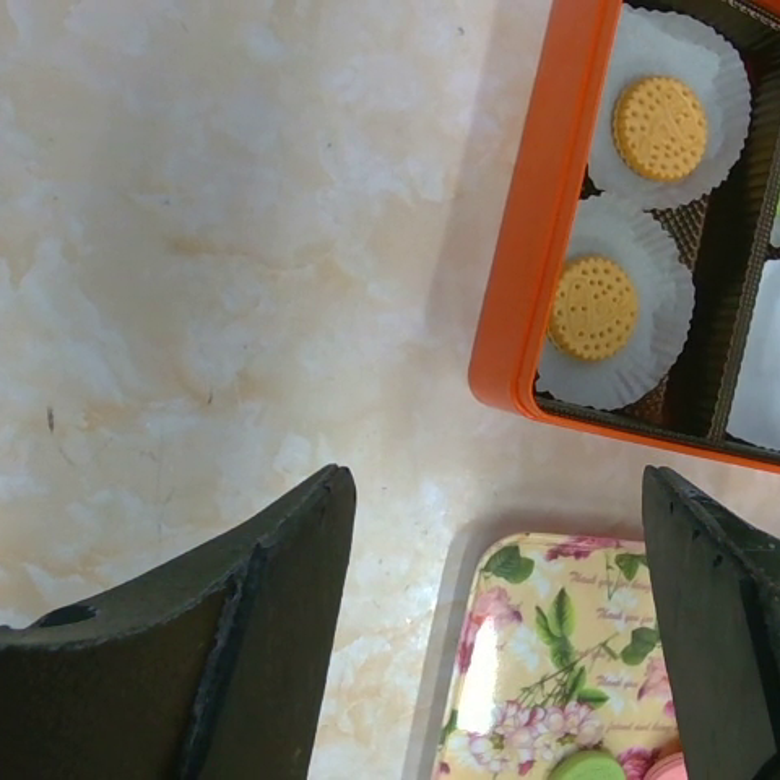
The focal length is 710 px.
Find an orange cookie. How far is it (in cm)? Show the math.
Location: (658, 112)
Edge pixels: (660, 77), (660, 181)
Size in the image = 181 - 77 = 104 px
Actual size ~ 4.8 cm
Depth = focal length * actual size / size in the image = 710 * 4.8 / 104 = 32.8 cm
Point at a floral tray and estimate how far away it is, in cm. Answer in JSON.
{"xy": [558, 681], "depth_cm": 35.0}
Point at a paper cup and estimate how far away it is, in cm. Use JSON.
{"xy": [619, 234], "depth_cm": 32.8}
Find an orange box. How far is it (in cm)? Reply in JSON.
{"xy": [563, 112], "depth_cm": 28.5}
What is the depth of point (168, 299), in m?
0.27
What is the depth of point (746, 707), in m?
0.09
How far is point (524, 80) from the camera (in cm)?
31.8
